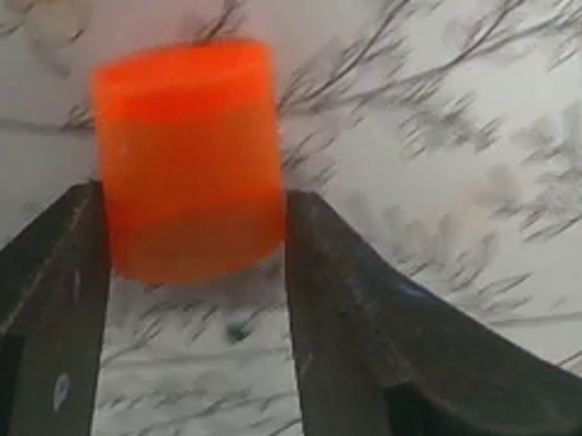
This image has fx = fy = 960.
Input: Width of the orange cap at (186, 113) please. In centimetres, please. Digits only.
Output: 2.6
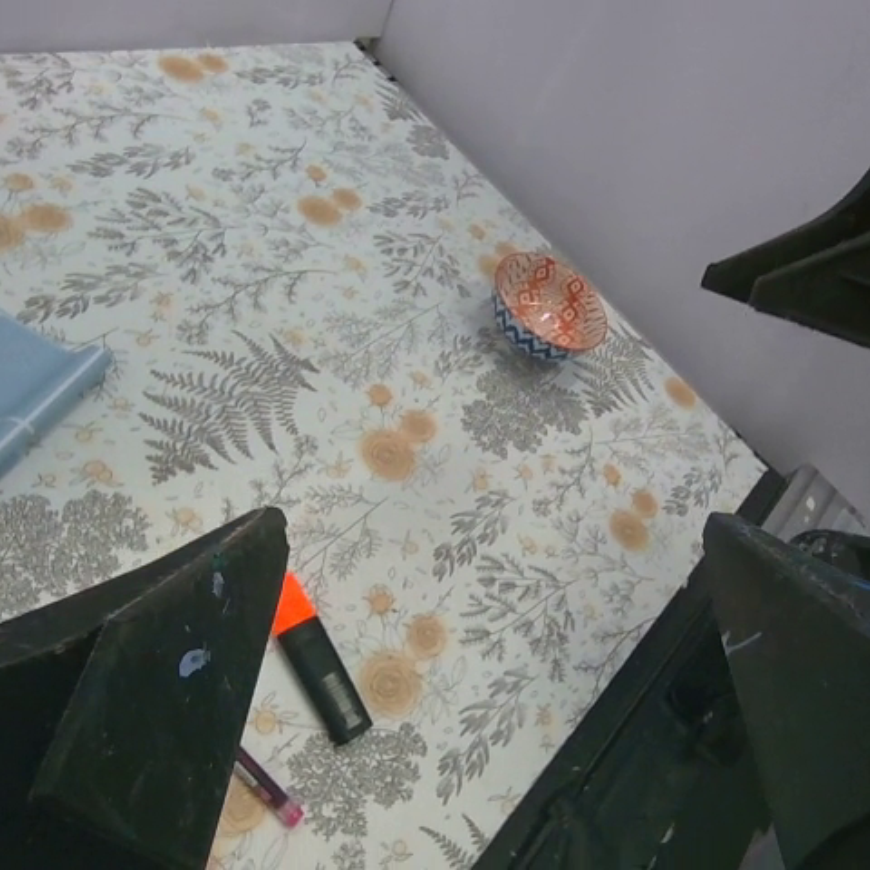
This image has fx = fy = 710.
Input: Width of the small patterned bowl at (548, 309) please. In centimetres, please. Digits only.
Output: 11.6
